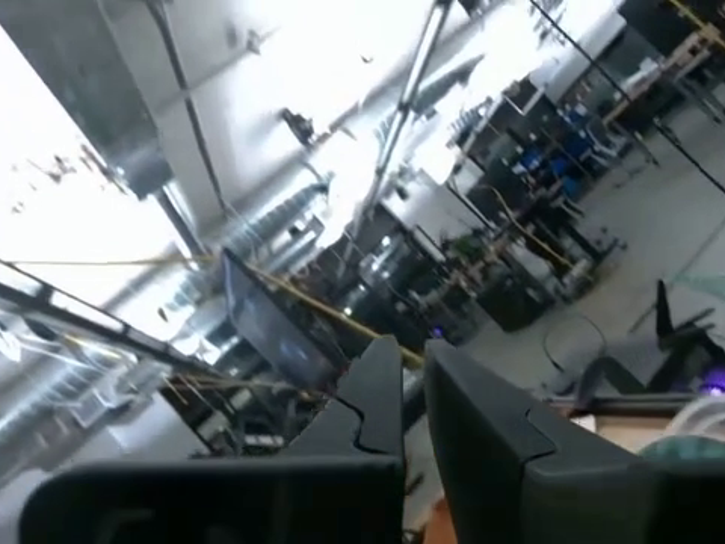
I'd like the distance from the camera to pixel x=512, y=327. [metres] Close to 5.241 m.
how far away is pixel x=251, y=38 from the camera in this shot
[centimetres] Pixel x=251, y=38 sits about 319.2 cm away.
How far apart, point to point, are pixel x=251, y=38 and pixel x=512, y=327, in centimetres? It comes to 375.6 cm.
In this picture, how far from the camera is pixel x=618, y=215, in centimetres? It's 508.9 cm away.
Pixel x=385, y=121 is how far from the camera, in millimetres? 4953 mm or so.
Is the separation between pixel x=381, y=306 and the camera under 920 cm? Yes
